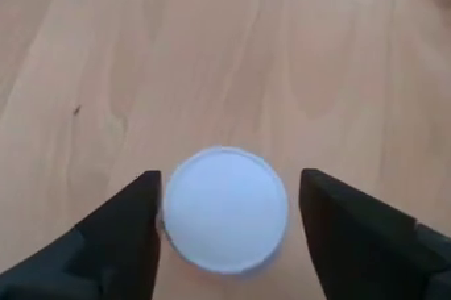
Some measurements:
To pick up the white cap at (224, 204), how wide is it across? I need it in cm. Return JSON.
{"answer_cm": 2.6}
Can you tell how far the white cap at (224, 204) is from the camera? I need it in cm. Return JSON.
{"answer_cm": 8.9}
